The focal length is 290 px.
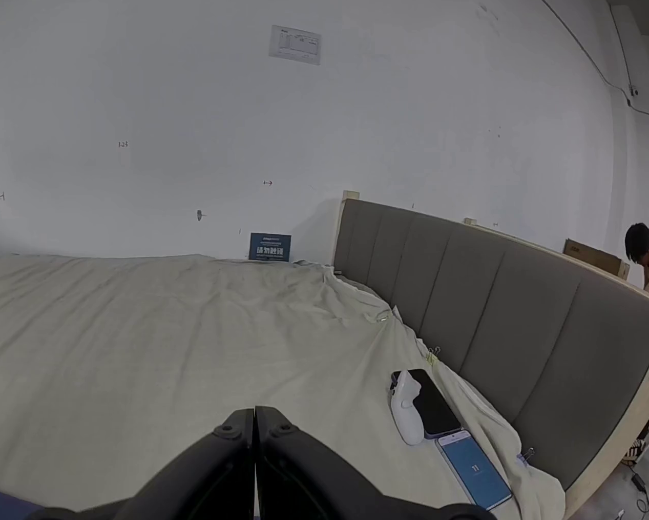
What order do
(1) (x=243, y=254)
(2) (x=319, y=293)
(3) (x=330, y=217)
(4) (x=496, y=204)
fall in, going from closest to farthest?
(2) (x=319, y=293) → (1) (x=243, y=254) → (3) (x=330, y=217) → (4) (x=496, y=204)

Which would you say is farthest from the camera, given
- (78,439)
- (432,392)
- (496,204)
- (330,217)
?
(496,204)

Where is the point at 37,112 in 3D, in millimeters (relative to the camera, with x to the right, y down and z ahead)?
(-1138, -676, 697)

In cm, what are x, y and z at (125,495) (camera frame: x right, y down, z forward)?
(-20.7, 26.4, 19.7)

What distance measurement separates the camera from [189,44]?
2.904 ft

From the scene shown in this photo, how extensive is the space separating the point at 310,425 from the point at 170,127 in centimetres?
112.0

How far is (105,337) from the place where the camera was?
449 millimetres

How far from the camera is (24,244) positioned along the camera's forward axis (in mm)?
802

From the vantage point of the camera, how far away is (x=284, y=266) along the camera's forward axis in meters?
1.149

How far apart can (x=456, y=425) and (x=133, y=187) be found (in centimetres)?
125.5

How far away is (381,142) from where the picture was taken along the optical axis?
129.2cm

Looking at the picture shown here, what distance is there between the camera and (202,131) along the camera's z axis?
101.1cm

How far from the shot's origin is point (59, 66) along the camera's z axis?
68.1cm

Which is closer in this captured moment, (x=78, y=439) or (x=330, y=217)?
(x=78, y=439)

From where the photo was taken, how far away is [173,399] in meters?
0.364

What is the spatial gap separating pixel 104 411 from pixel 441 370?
59.6 centimetres

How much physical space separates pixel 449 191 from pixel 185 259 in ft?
4.456

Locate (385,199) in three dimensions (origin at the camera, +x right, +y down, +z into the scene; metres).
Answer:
(0.296, -0.288, 1.373)

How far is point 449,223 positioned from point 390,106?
0.885 meters

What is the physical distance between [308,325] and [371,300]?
0.756 ft

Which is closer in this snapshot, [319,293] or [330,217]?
[319,293]

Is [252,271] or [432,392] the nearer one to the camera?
[432,392]

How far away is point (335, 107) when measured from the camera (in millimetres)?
1174
